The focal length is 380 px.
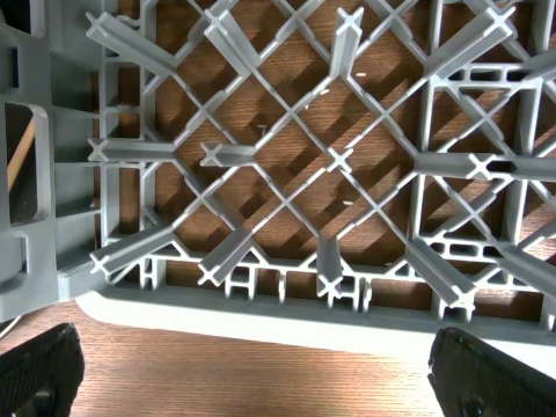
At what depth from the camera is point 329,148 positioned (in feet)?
0.79

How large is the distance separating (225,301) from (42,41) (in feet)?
0.59

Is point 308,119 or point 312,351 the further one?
point 312,351

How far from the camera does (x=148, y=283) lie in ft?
0.84

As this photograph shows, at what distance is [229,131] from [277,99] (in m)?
0.04

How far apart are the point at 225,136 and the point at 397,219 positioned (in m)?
0.12

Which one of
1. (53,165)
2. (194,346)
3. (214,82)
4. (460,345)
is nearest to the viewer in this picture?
(460,345)

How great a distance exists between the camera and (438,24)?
8.35 inches

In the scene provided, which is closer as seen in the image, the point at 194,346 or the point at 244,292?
the point at 244,292

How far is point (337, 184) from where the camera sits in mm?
246

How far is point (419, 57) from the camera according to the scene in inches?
8.59

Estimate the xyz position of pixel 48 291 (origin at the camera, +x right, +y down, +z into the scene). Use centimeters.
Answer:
(-13.0, 4.7, 20.4)

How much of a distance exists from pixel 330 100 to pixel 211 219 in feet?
0.36

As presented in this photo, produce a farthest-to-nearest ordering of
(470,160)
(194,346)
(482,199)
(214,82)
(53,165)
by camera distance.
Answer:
(194,346) → (214,82) → (482,199) → (53,165) → (470,160)

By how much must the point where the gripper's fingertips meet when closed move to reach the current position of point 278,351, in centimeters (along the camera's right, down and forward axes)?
(0.6, 6.7, 17.3)

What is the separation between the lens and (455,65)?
18.4cm

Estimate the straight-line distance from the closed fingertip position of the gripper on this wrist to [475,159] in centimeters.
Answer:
11.1

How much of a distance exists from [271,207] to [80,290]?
0.433 feet

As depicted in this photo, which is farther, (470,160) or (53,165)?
(53,165)

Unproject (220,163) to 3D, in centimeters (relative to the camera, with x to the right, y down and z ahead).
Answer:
(-2.5, -1.9, 16.1)

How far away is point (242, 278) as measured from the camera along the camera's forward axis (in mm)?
247

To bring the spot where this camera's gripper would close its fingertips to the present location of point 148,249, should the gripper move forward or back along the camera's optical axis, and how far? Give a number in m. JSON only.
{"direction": "forward", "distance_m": 0.116}

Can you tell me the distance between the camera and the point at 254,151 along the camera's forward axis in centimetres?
23.2

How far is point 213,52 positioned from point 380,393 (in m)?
0.26

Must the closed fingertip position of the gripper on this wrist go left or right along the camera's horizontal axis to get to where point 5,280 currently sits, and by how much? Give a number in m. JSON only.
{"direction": "left", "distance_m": 0.132}

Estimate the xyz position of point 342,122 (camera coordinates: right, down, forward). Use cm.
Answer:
(4.0, -5.5, 24.0)

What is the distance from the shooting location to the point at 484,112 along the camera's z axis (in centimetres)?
20.8
